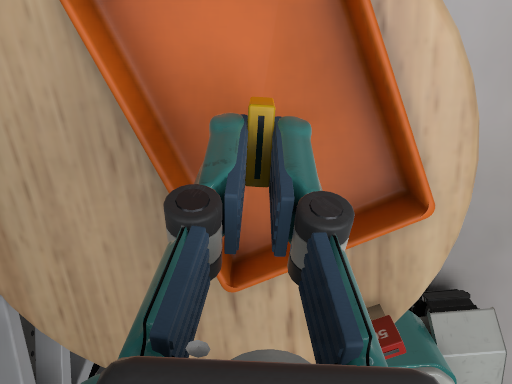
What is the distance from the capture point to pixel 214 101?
0.194 m

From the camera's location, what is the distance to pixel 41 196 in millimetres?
216

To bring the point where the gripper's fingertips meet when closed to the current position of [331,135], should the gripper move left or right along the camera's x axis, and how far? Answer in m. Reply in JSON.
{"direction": "right", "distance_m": 0.037}

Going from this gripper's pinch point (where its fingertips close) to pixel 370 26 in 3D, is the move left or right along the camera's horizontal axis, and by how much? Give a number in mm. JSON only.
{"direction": "right", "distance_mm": 44}

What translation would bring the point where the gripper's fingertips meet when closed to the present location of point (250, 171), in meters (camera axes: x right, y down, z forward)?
(-0.003, 0.001, 0.004)

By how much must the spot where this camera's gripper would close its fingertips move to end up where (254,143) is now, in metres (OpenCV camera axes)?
(-0.001, -0.008, 0.000)

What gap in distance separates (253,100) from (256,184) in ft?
0.097

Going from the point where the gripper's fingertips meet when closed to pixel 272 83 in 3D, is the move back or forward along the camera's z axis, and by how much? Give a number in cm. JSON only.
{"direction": "forward", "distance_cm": 5.5}

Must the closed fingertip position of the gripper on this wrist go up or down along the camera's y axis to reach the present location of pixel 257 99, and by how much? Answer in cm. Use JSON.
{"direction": "up", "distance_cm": 2.5}

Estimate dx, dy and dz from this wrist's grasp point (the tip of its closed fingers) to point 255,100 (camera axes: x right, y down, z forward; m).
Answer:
(-0.001, -0.024, 0.005)

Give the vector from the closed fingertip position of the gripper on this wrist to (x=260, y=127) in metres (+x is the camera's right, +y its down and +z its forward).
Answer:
(0.001, -0.013, -0.002)

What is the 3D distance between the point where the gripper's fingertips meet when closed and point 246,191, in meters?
0.075

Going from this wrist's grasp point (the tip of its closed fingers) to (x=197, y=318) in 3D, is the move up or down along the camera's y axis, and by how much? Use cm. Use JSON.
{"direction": "down", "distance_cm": 4.0}

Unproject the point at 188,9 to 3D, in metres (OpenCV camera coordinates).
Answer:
(-0.030, -0.082, 0.179)

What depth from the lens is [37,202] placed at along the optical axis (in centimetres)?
21.7

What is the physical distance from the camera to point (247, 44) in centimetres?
18.4

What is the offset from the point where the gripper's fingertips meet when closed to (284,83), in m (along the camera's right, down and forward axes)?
(0.013, -0.043, 0.055)

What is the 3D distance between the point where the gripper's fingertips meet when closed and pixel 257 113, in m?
0.018

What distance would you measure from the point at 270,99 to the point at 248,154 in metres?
0.024
